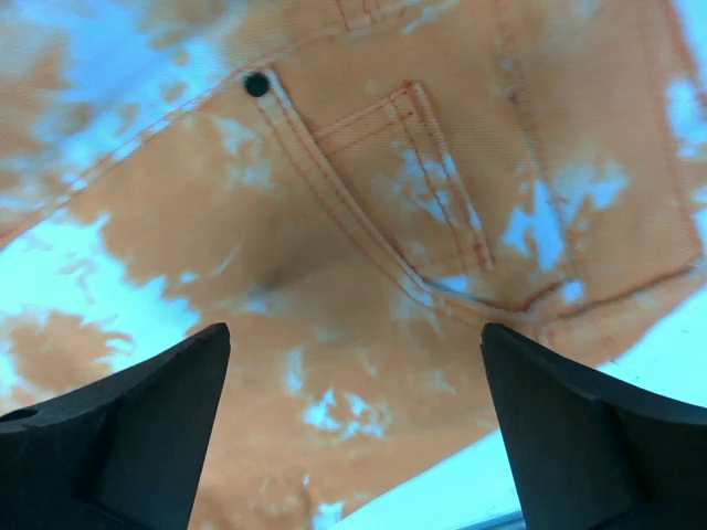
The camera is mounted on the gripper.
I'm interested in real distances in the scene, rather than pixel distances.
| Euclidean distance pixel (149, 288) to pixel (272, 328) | 4.7 cm |
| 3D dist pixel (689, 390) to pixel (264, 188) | 19.8 cm |
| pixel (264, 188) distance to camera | 14.3 cm |
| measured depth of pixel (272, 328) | 16.6 cm |
